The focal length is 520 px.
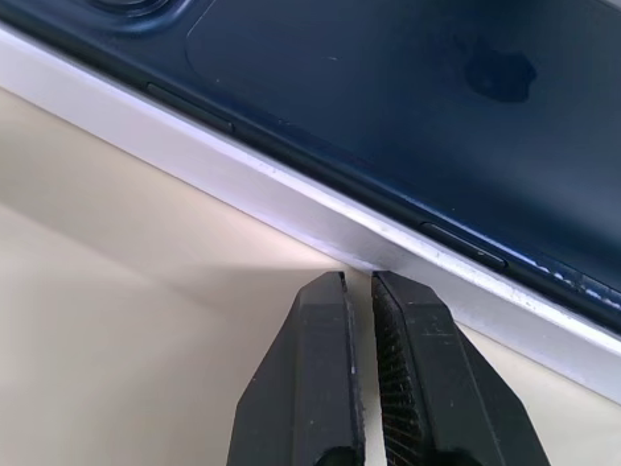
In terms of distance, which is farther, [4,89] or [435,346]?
[4,89]

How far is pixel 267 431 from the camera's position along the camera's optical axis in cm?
6.0

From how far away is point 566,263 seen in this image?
8.9 centimetres

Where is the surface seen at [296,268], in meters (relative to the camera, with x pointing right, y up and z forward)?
(-0.003, -0.007, 0.105)

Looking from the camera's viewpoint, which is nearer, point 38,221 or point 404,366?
point 404,366

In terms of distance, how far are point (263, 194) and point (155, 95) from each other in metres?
0.025

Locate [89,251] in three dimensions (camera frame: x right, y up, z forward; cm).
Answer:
(-4.3, -0.4, 10.1)

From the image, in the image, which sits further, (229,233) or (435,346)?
(229,233)

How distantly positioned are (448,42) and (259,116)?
1.83 inches

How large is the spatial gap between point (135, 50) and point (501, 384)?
77 millimetres

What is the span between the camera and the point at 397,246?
8.9 centimetres

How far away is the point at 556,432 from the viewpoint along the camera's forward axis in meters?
0.106

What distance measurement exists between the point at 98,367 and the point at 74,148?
4.5 centimetres

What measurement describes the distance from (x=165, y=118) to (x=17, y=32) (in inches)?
1.23

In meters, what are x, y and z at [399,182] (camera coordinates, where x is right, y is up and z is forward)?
(0.015, 0.008, 0.089)

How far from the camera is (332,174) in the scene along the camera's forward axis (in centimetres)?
8.8

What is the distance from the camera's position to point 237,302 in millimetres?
103

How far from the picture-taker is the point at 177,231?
10.4 centimetres

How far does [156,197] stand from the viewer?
10.5cm

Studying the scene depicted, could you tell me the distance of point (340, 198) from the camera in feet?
0.293
